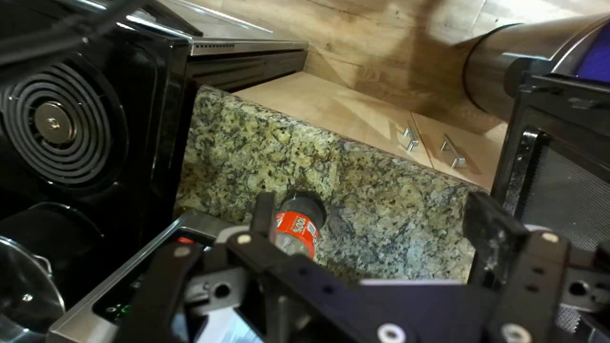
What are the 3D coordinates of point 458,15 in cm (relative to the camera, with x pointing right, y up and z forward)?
(50.2, 52.1, 116.0)

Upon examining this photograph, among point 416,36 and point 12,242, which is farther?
point 416,36

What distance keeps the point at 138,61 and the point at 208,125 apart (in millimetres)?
128

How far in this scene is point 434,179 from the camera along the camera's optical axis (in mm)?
497

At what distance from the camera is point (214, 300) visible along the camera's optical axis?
0.371ft

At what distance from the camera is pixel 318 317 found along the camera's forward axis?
78 millimetres

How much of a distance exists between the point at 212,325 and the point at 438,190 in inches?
13.75

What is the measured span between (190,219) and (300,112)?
30.7cm

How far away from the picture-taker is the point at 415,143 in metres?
0.690

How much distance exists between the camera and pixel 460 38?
1.179m

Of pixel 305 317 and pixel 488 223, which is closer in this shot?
pixel 305 317

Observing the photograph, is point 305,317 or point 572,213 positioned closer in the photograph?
point 305,317

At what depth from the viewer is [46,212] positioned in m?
0.556

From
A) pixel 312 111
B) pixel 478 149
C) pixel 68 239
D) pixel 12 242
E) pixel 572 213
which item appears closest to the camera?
pixel 572 213

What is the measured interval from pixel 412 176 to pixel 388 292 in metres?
0.428

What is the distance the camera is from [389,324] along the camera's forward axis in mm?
72

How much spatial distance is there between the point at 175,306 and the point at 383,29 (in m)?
1.284

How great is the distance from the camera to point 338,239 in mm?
559

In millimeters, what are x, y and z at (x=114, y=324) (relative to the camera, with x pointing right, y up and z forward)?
(-191, -152, 347)

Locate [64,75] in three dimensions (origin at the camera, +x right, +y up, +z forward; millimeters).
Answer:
(-339, 135, 487)

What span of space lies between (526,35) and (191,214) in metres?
0.864

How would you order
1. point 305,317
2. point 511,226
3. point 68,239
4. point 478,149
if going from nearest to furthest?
point 305,317 < point 511,226 < point 68,239 < point 478,149

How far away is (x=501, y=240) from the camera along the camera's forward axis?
131 mm
